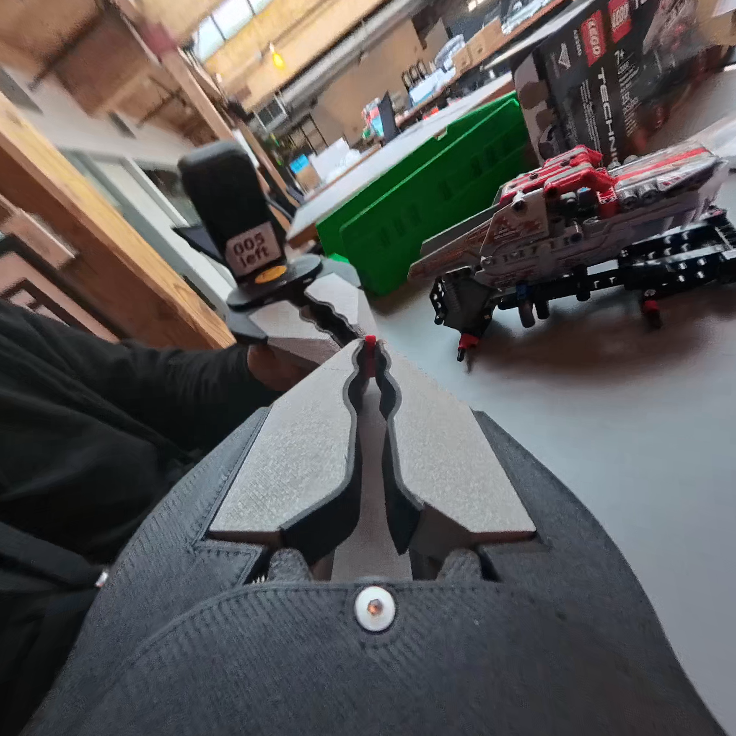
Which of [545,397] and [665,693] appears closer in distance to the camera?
[665,693]

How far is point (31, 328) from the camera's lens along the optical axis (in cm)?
33.2

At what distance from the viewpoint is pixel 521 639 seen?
0.045m

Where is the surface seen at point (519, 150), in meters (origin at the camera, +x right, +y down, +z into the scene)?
(0.186, -0.262, 0.415)

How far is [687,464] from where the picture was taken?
13.4cm

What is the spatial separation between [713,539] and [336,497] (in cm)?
13.9

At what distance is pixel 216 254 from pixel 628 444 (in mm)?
1400

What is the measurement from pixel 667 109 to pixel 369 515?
1.658 ft

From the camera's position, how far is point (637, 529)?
5.02 inches

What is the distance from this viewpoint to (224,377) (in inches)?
14.55

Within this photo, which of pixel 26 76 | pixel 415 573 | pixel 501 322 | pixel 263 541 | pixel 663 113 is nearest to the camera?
pixel 263 541

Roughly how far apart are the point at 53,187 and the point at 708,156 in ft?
3.732

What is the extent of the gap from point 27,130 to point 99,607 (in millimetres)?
1263

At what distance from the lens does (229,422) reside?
39.7 centimetres

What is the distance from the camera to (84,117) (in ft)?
13.347

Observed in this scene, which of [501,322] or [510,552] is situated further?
[501,322]

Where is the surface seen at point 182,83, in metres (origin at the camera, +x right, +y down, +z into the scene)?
(-2.221, -3.411, 4.229)

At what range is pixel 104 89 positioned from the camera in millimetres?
4083

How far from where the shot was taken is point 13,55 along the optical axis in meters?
3.467

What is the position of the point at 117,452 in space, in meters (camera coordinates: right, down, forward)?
(-0.224, 0.077, 0.305)

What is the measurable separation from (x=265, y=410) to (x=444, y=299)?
20.0cm

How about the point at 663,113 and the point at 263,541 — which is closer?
the point at 263,541

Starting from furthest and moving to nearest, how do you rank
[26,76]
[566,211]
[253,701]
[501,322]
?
1. [26,76]
2. [501,322]
3. [566,211]
4. [253,701]
